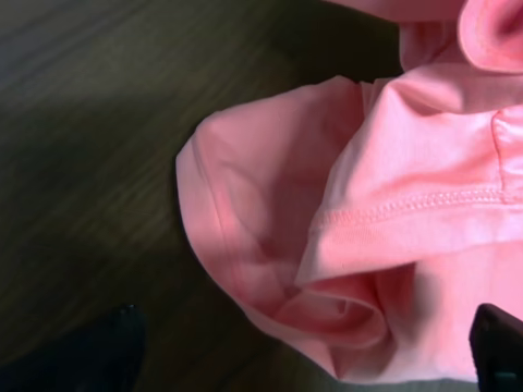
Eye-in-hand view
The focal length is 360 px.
- does the gripper need to shift left to line up with the pink fabric at 379,195
Answer yes or no.
- no
- What vertical offset, in the gripper frame, lies between the pink fabric at 379,195 and the gripper's approach axis?
- 21 millimeters up
- Tell me the distance from the camera to the pink fabric at 379,195.
- 118 millimeters
